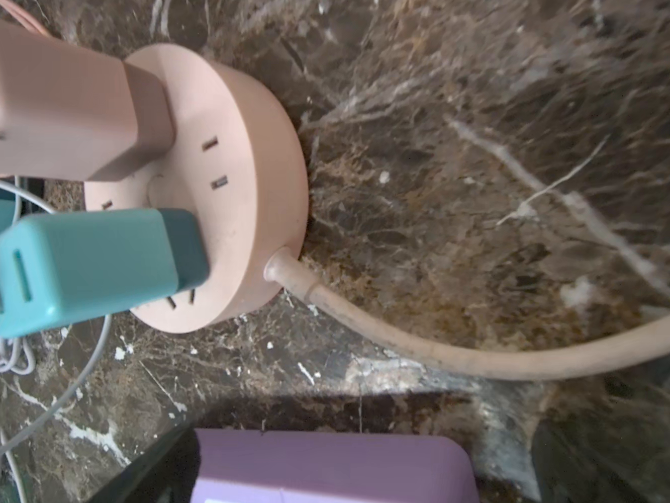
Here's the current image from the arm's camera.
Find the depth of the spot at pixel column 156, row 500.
about 82 millimetres
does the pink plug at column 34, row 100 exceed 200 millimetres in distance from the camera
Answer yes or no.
no
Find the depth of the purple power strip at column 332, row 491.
about 109 millimetres
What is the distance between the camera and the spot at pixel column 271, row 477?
about 127 millimetres
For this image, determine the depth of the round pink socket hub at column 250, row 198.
about 111 millimetres
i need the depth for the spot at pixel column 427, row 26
about 104 millimetres
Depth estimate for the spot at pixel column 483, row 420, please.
about 108 millimetres
